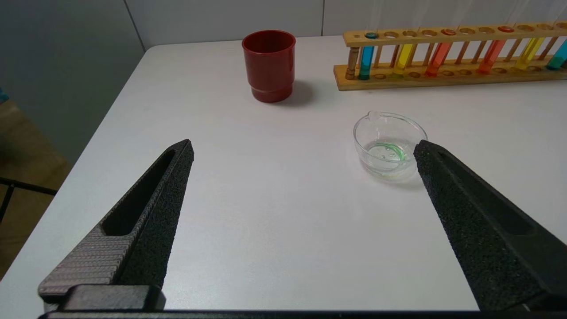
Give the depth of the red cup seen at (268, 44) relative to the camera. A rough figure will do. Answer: Roughly 18 inches from the viewpoint.
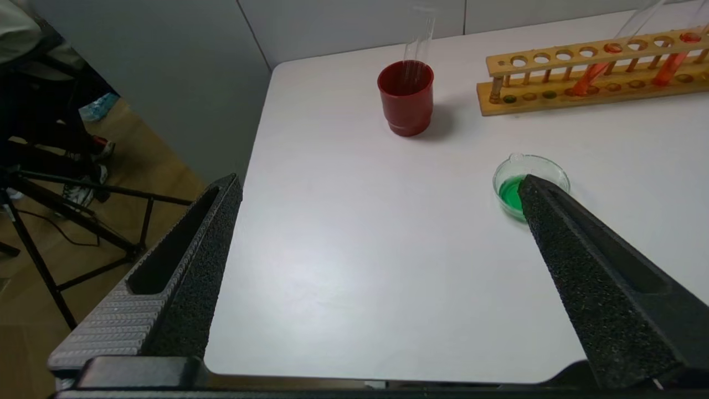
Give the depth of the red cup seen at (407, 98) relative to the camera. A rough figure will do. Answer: Roughly 20 inches from the viewpoint.
